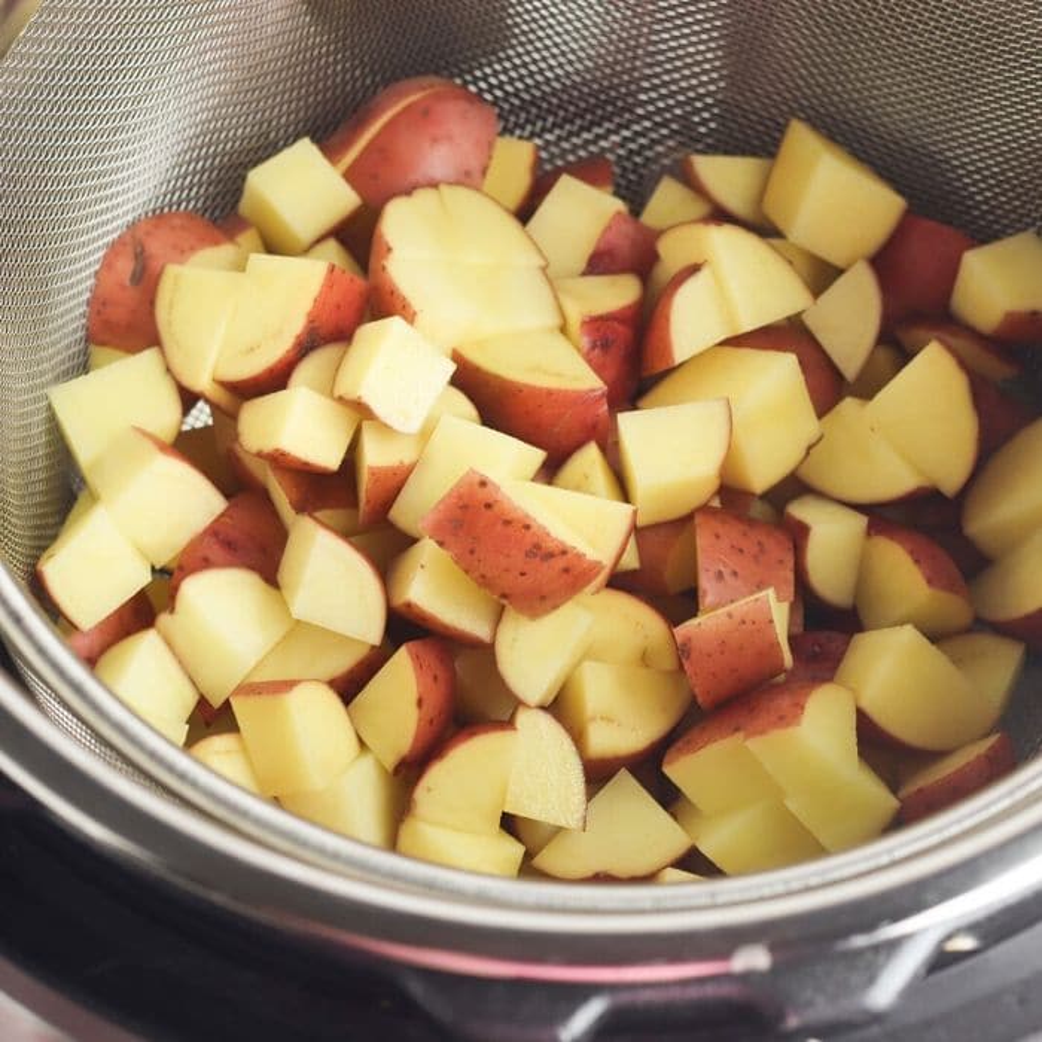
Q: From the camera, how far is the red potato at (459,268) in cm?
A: 46.4 cm
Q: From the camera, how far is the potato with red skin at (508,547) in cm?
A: 41.7 cm
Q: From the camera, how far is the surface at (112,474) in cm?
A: 44.4 cm
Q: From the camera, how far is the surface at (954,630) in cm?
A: 45.0 cm
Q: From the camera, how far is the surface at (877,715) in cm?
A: 42.6 cm
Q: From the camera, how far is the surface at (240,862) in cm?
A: 33.3 cm
